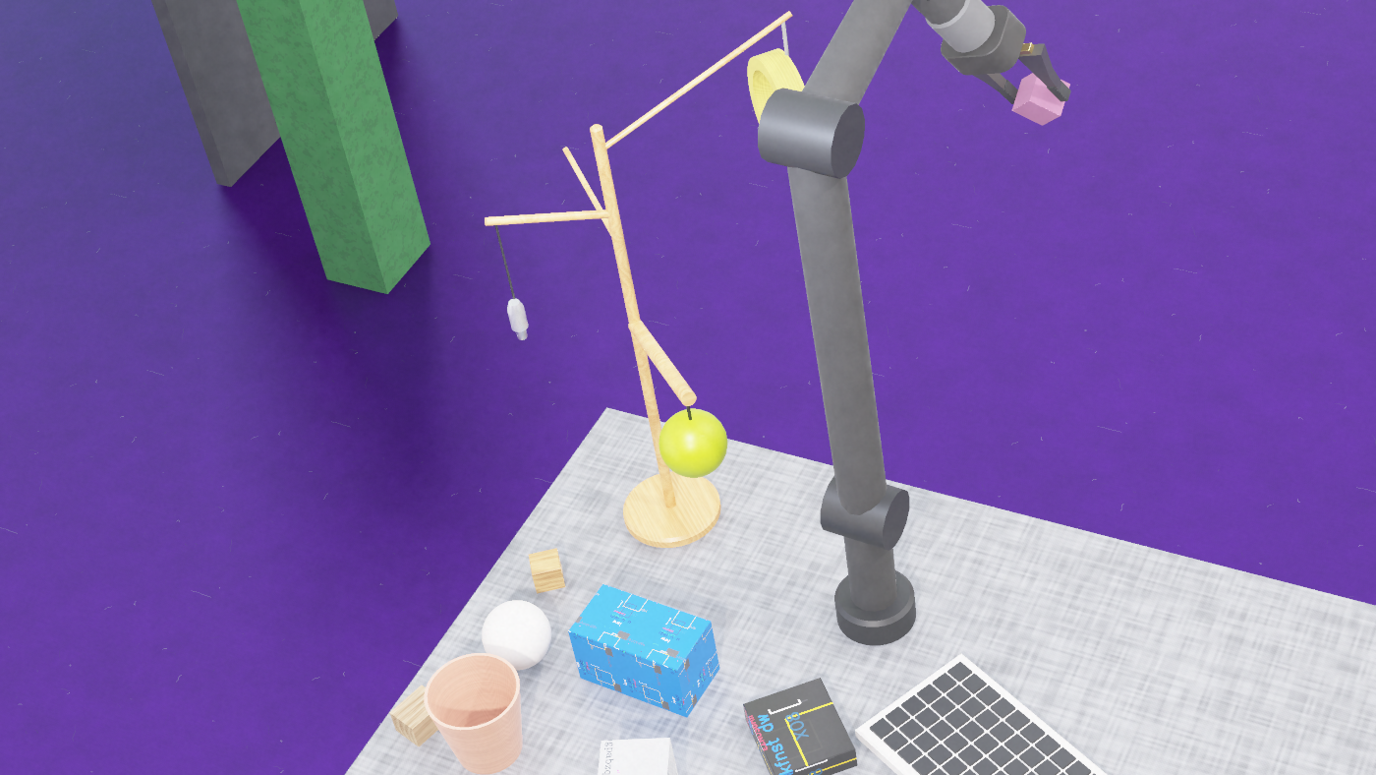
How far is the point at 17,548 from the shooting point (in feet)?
10.834

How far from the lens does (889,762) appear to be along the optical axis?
1.864 metres

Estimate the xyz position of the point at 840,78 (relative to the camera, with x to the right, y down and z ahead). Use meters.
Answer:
(0.119, -0.241, 1.629)

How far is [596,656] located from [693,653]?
0.321 feet

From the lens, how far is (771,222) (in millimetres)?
3650

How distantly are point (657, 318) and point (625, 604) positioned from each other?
157.3cm

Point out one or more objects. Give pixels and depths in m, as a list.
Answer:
- cube (546,570): 2.065 m
- ball (517,633): 1.970 m

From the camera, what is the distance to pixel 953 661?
193.4 centimetres

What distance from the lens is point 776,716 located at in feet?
6.233

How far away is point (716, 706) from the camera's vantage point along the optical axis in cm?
195.0

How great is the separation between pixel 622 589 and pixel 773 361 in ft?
4.435

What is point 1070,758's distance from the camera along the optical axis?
183.4 centimetres

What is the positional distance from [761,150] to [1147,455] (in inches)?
66.10

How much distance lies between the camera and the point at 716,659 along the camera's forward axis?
196.8cm

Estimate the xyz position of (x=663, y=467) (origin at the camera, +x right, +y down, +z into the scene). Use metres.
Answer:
(-0.024, 0.080, 2.087)

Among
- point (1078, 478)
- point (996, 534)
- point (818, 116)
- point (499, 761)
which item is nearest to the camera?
point (818, 116)

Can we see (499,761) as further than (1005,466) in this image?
No

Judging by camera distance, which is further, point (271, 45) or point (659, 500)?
point (271, 45)
